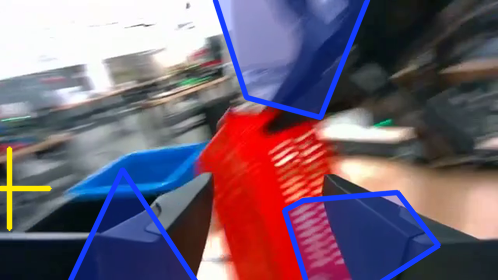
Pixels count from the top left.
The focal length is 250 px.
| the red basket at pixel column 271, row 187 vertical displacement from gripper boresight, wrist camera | 0.031 metres down. |
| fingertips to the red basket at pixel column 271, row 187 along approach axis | 0.053 metres. |
